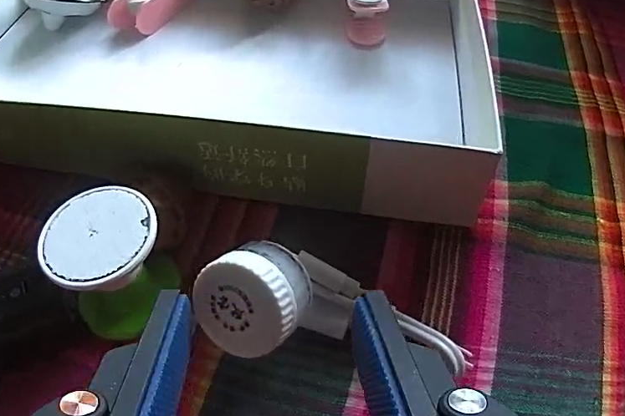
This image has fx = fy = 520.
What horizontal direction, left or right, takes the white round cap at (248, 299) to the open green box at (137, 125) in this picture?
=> left
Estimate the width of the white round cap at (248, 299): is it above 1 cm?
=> yep
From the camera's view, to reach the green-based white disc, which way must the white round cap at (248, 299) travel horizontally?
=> left
